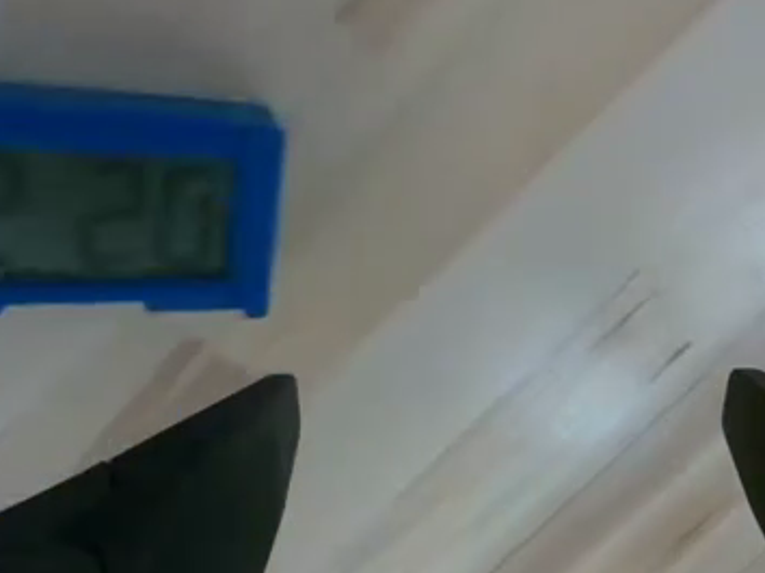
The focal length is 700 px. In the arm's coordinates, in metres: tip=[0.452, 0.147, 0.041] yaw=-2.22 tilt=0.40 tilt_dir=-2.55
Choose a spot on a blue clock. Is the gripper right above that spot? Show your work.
Blue clock: pixel (35, 204)
Where the gripper would land: (416, 268)
Error right in the image: about -0.064 m
Error up in the image: about 0.032 m
Image right, in the arm's axes = (cos(yaw), sin(yaw)) = (cos(-2.22), sin(-2.22)) = (-0.605, -0.797)
Image up, in the arm's axes = (-sin(yaw), cos(yaw)) = (0.797, -0.605)
Move = error right * image right + error up * image up = -0.064 * (-0.605, -0.797) + 0.032 * (0.797, -0.605) = (0.064, 0.032) m
New position = tip + move = (0.452, 0.147) + (0.064, 0.032) = (0.516, 0.179) m
Distance to move = sqrt(0.064^2 + 0.032^2) = 0.072 m
Lined up (within 0.02 m)? 0.072 >= 0.02, so no
